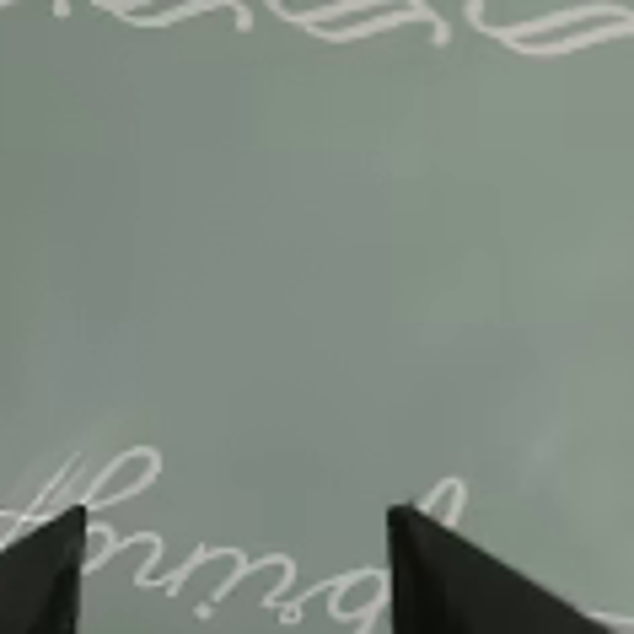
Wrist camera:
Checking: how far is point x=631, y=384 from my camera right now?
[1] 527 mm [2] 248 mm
[2]

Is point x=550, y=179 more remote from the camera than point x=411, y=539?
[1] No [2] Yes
[2]

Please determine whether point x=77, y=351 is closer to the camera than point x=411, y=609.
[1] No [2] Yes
[1]

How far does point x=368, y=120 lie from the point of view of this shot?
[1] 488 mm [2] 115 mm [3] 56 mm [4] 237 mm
[4]

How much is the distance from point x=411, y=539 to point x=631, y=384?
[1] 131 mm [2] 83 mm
[2]

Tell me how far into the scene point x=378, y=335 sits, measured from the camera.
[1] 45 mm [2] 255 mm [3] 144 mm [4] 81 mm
[2]

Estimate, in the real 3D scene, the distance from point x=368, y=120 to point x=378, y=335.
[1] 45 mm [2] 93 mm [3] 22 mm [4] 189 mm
[1]

